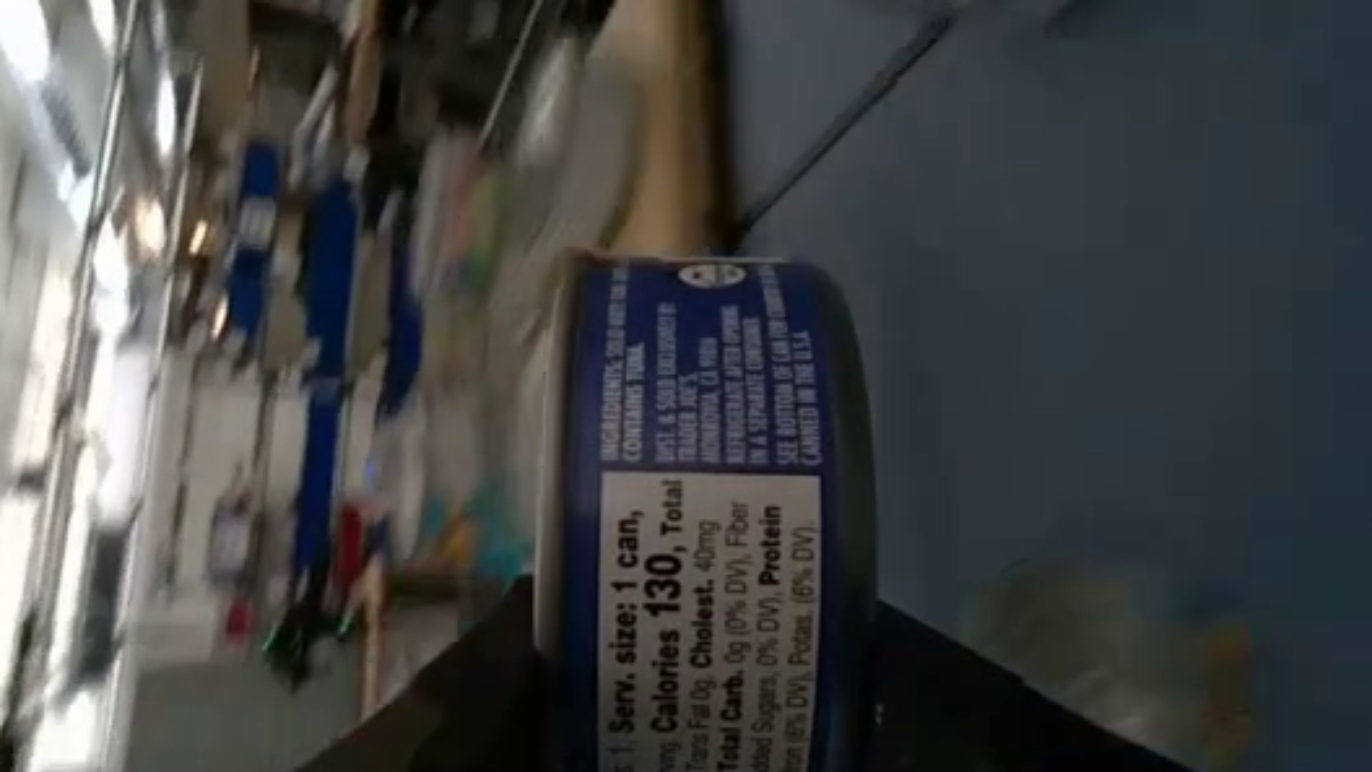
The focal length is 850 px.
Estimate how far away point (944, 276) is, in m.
0.376
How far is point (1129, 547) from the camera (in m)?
0.280
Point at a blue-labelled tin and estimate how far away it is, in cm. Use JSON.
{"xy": [689, 560], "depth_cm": 8.3}
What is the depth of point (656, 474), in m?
0.084
